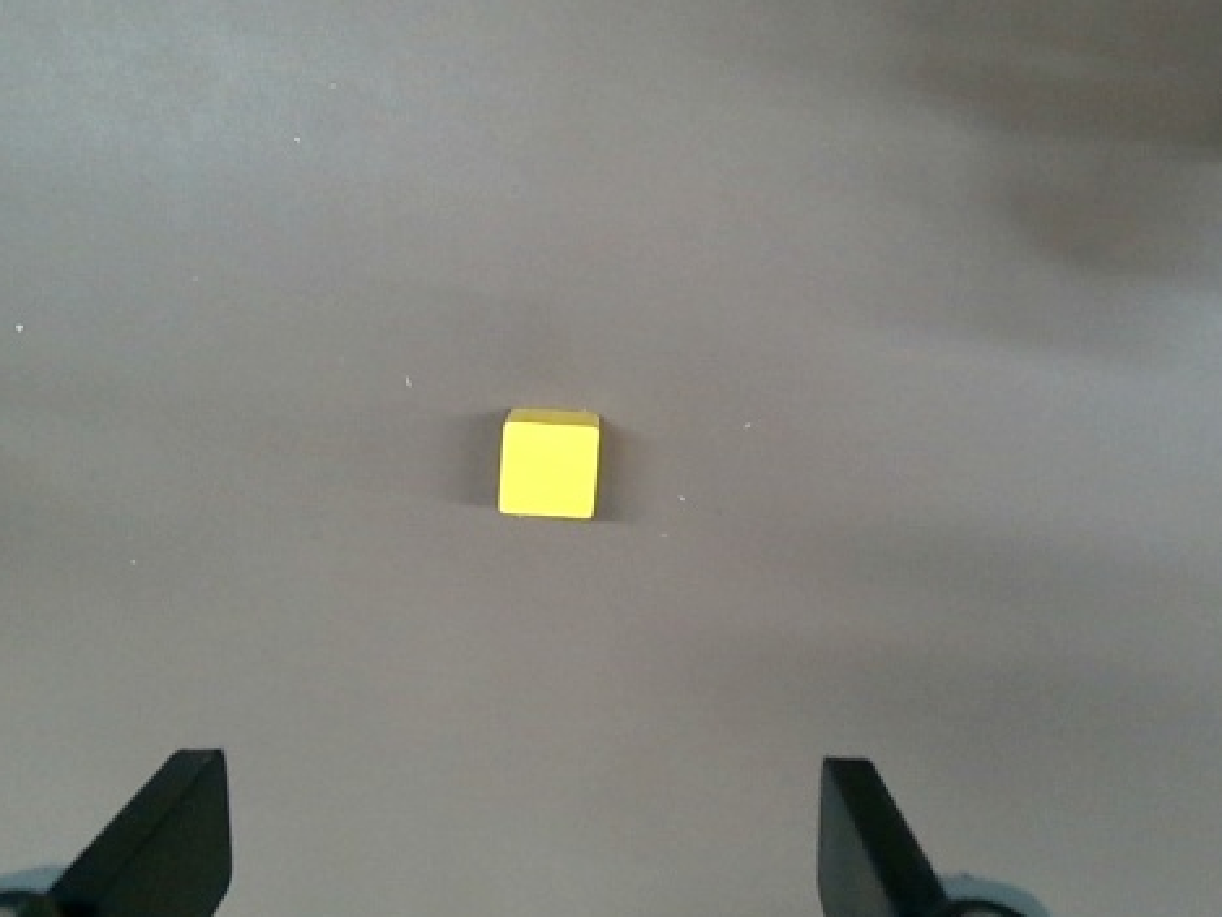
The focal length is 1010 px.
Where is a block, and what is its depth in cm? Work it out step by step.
Position in the image: (548, 465)
Opposite edges: (498, 460), (599, 467)
Apparent size = √((599 - 498)² + (467 - 460)²) = 101 px
True size ≈ 5.2 cm
Depth = focal length · true size / apparent size = 1010 · 5.2 / 101 = 52.0 cm
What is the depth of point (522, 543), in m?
0.582
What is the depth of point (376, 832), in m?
0.612
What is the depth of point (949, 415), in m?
0.565
